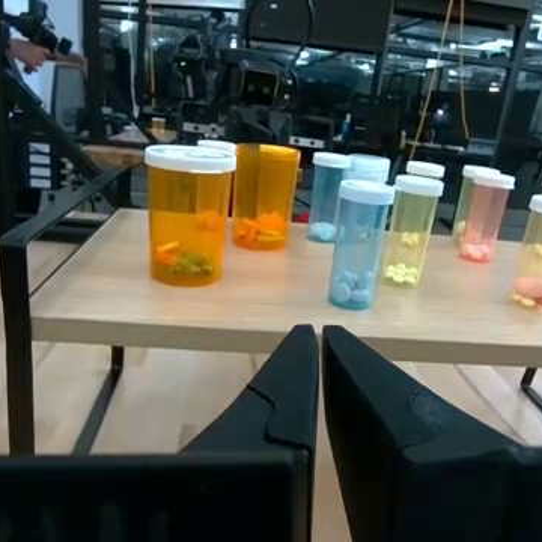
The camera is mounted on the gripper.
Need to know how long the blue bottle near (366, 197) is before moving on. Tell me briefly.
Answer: The length of the blue bottle near (366, 197) is about 0.065 meters.
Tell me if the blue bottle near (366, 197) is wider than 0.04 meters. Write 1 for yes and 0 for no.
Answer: 0
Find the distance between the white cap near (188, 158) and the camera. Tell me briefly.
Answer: Looking through the camera, the white cap near (188, 158) is about 0.236 meters away.
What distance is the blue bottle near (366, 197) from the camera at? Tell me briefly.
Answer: The blue bottle near (366, 197) has a depth from the camera of 0.227 meters.
